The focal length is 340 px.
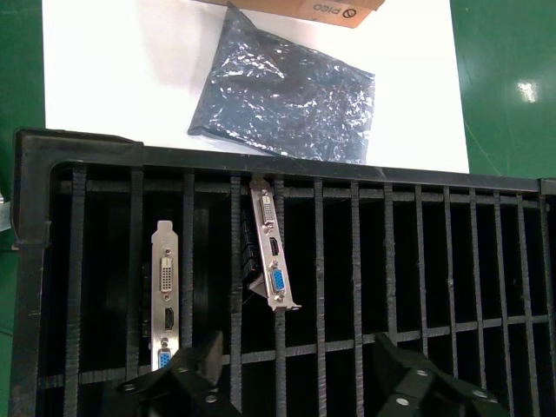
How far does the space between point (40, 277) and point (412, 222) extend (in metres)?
0.325

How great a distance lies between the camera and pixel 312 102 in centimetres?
45.1

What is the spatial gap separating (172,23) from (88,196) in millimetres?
262

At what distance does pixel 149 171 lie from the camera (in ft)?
0.843

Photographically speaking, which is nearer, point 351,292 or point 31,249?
point 31,249

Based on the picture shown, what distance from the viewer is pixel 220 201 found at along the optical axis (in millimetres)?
312

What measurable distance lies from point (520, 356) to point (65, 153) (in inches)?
19.80

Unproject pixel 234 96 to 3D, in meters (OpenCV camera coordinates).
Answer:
(-0.055, -0.139, 0.414)

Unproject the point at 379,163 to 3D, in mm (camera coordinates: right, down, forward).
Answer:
(144, -68, 493)

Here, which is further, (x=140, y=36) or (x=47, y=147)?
(x=140, y=36)

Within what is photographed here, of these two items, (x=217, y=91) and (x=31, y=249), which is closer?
(x=31, y=249)

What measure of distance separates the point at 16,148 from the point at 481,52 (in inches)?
27.39

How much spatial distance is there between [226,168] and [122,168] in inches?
2.95

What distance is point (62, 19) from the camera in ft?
1.197

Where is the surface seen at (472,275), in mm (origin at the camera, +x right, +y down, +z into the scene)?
(214, 72, 376)

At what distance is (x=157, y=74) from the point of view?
39.6 cm

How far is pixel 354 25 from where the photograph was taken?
19.25 inches

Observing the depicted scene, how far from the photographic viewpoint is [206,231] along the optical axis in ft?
1.280

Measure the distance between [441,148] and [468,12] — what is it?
0.268m

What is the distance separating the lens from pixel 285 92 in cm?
43.9

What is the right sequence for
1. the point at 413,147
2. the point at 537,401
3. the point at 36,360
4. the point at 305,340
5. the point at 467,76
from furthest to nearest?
1. the point at 467,76
2. the point at 413,147
3. the point at 537,401
4. the point at 305,340
5. the point at 36,360

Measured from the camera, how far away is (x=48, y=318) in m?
0.225

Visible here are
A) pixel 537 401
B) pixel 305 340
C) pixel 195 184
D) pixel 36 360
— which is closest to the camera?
pixel 36 360
